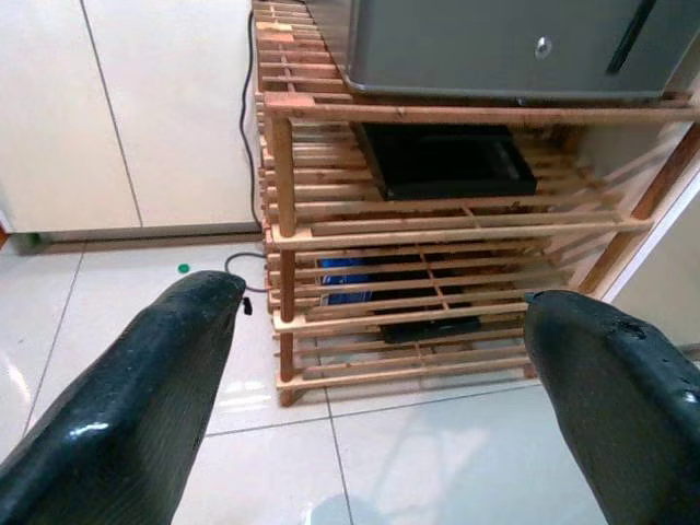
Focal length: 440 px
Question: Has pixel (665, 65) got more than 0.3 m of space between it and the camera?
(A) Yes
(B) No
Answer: (A) Yes

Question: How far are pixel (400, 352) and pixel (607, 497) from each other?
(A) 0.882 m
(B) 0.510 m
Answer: (A) 0.882 m

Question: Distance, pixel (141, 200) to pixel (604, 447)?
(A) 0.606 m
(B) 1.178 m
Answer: (B) 1.178 m

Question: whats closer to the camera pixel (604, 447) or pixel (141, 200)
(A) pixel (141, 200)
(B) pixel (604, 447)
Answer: (B) pixel (604, 447)

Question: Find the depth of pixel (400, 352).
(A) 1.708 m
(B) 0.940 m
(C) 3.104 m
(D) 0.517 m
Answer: (B) 0.940 m

